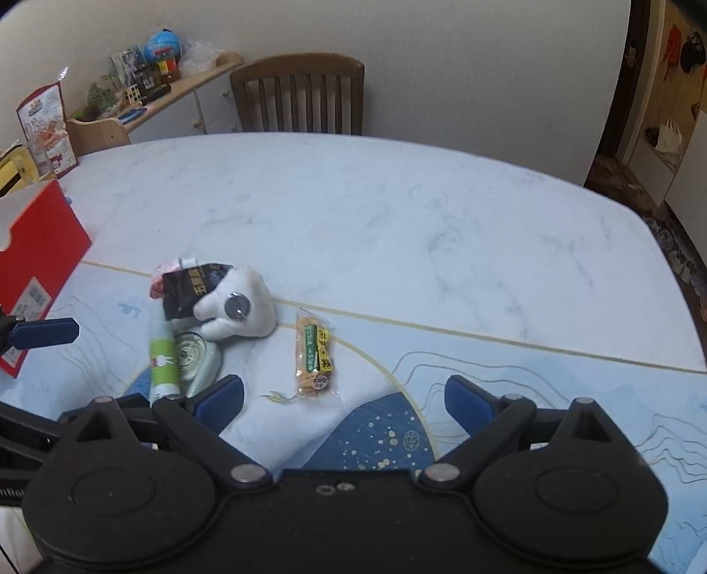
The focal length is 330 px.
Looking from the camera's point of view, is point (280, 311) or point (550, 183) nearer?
point (280, 311)

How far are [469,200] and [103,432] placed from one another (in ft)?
1.206

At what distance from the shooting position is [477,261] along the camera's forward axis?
279mm

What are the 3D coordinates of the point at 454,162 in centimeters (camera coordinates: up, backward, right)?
(18.2, -38.5, 13.9)

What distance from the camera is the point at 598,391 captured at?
7.68 inches

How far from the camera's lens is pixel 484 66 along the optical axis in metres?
0.759

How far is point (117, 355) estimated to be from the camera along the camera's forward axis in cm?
23.1

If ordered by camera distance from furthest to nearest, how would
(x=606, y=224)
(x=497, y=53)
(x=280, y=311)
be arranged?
(x=497, y=53) > (x=606, y=224) > (x=280, y=311)

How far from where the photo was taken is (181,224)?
0.332m

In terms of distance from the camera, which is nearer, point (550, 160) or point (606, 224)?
point (606, 224)

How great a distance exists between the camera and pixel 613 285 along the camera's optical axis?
0.256 m

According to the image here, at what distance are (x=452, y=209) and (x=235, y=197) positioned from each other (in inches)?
9.59

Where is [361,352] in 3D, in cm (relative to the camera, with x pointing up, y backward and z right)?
(-3.5, -23.0, 0.9)

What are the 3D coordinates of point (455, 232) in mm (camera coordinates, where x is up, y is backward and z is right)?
(67, -303, 104)

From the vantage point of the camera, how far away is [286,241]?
0.994ft

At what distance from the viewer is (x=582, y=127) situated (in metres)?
0.791

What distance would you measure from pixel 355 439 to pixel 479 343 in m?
0.113

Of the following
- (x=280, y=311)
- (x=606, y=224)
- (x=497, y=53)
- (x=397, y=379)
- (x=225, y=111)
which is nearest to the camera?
(x=397, y=379)

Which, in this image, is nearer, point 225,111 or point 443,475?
point 443,475

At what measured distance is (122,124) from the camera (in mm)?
517

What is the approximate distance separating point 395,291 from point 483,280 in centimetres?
7.9

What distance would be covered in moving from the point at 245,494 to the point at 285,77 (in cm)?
115.5

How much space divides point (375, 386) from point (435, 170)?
0.935ft
